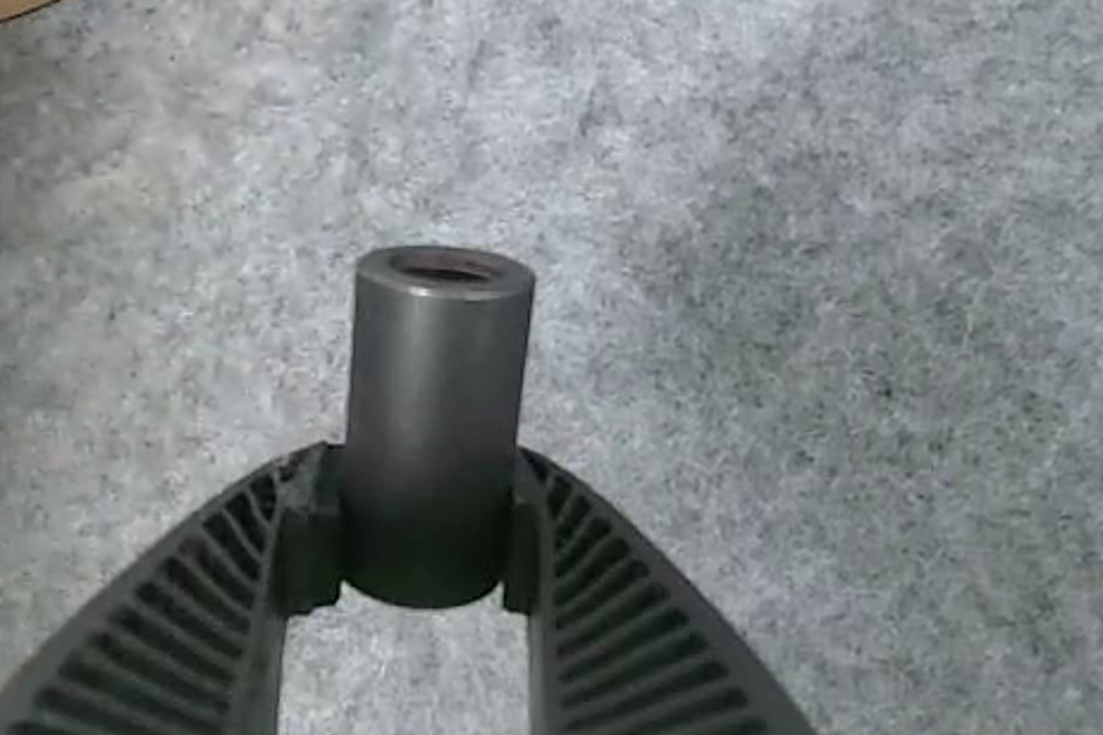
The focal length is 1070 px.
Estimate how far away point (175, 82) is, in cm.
26.4
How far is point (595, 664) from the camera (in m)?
0.097
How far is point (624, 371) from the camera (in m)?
0.219
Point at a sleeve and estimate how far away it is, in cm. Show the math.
Position in the image: (440, 406)
Opposite edges: (418, 606), (448, 247)
Span in the image = √((448 − 418)² + (606 − 247)²) = 360 px
True span ≈ 4.2 cm
Depth = focal length × true span ÷ span in the image = 1070 × 4.2 ÷ 360 = 12.5 cm
